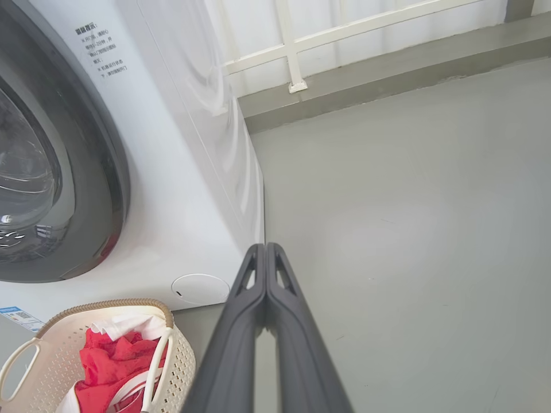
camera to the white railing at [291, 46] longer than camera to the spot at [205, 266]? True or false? true
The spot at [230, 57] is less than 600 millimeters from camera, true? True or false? false
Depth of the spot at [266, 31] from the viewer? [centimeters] 120.1 centimeters
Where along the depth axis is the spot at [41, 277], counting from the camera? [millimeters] 448 millimeters
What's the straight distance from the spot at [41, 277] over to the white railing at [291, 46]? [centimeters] 116.8 centimeters
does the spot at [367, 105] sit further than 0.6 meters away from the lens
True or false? true
